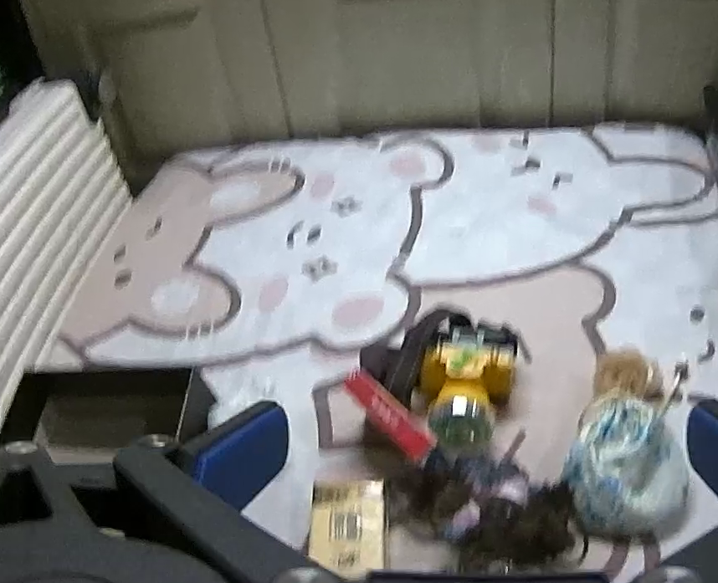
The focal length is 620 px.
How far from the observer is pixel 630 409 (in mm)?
424

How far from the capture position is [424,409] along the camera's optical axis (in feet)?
1.65

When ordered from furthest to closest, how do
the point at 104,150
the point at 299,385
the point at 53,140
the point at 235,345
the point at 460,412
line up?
the point at 104,150, the point at 53,140, the point at 235,345, the point at 299,385, the point at 460,412

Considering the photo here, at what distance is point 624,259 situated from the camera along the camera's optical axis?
57.8 centimetres

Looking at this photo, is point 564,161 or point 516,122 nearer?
point 564,161

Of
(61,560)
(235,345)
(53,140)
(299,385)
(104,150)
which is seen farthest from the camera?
(104,150)

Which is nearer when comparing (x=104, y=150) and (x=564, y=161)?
(x=564, y=161)

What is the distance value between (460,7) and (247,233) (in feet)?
1.19

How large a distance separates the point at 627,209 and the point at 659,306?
0.476ft

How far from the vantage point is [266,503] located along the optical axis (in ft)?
1.55

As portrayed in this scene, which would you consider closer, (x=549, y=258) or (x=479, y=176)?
(x=549, y=258)

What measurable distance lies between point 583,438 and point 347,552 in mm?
187

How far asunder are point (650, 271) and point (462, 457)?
0.29 metres

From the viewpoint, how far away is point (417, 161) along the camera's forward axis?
0.74 metres

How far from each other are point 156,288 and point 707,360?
570 mm

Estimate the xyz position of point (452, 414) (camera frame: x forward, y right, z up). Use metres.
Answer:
(0.449, 0.067, -0.091)

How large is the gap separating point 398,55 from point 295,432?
0.47m

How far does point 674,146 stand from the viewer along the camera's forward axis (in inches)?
26.98

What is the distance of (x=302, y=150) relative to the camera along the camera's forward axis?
2.659ft

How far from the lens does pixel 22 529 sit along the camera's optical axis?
0.216 ft

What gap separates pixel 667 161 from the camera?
67.1 centimetres

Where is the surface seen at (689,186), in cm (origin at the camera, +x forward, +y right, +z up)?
(63.5, 37.5, 11.9)

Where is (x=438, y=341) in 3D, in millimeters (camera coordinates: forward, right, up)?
(485, 61, -39)
